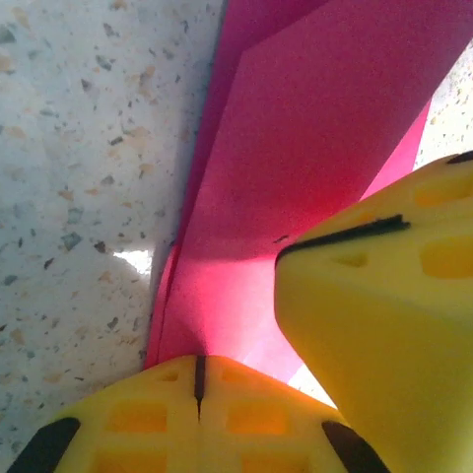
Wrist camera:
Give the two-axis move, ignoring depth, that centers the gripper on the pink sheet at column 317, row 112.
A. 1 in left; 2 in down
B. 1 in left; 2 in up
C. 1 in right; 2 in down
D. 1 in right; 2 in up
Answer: D.
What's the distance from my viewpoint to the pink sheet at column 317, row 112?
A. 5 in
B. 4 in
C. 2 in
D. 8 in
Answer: B.
